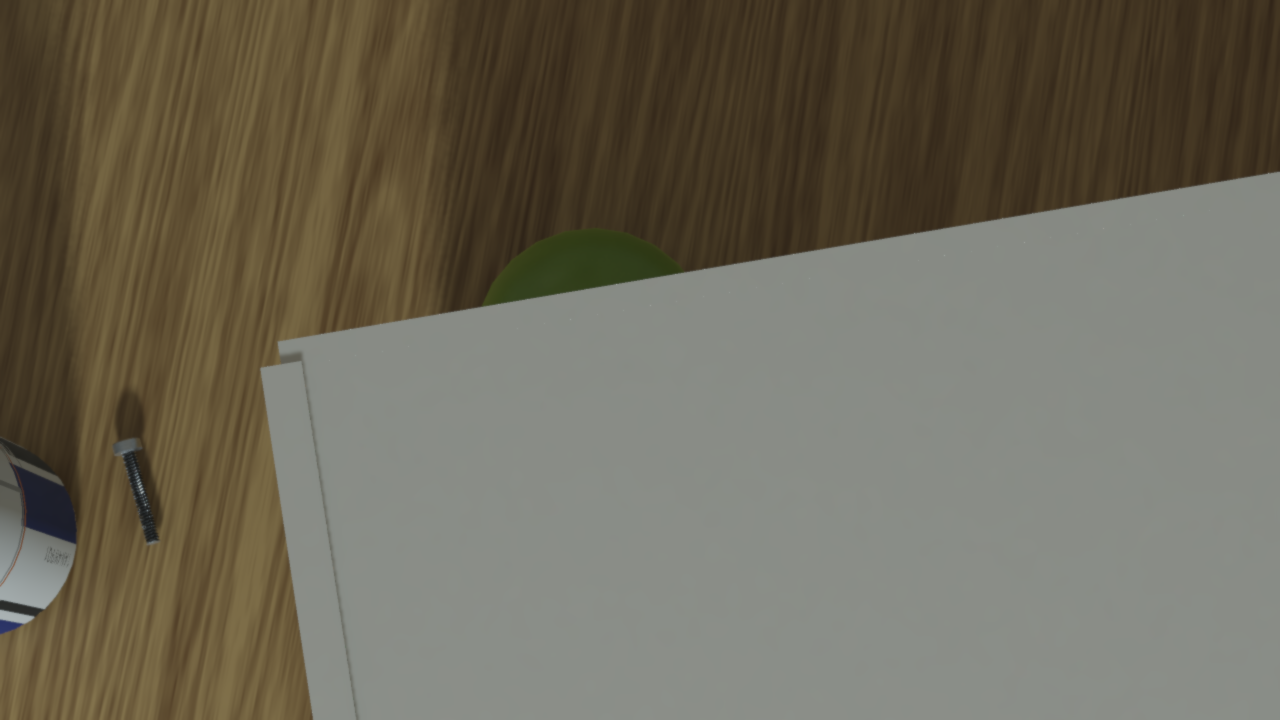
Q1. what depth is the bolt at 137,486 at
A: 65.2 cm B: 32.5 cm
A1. A

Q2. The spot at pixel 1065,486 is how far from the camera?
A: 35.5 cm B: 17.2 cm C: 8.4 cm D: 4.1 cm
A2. A

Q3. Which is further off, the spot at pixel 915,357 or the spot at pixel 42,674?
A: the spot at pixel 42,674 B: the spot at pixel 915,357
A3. A

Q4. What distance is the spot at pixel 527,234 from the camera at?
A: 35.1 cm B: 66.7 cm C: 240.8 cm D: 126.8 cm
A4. B

